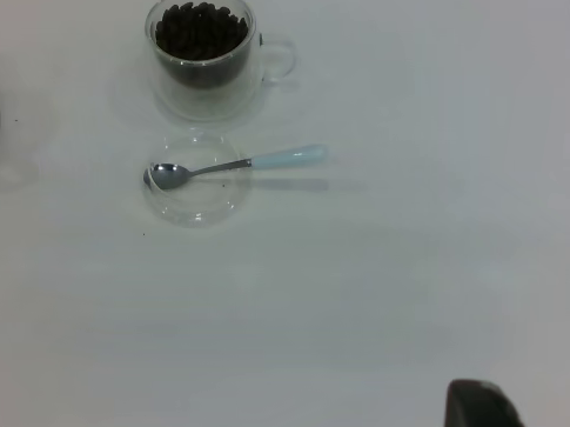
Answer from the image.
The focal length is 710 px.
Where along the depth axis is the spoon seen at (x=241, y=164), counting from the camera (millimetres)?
573 mm
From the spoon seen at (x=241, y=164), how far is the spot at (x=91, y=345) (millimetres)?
185 mm
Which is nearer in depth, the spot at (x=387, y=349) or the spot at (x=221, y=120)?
The spot at (x=387, y=349)
